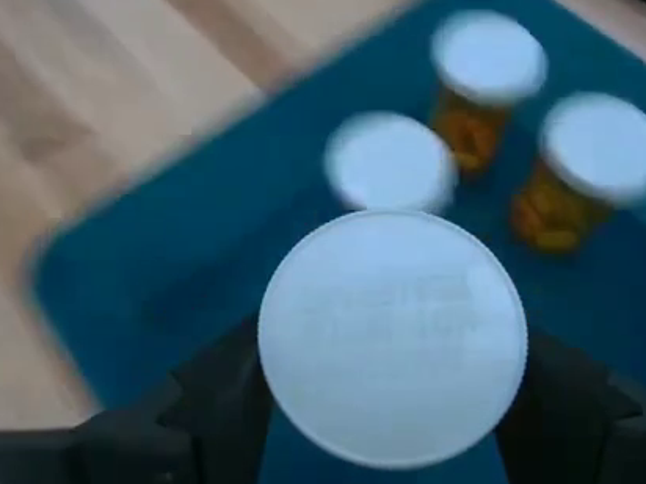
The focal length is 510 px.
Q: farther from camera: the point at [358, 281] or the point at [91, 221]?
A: The point at [91, 221]
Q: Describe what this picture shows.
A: Seen from above, a large round white lid sits between dark gripper fingers, with three more white-capped containers, at least two of them amber, on a teal mat over a light wooden surface.
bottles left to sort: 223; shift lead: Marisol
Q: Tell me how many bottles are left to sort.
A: There are 223 bottles left to sort.
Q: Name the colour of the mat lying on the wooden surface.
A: The mat is dark teal blue.
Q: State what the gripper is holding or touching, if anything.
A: The gripper appears to be holding a container with a round white lid between its dark fingers.
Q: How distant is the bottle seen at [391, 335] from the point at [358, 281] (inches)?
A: Approx. 0.4 inches
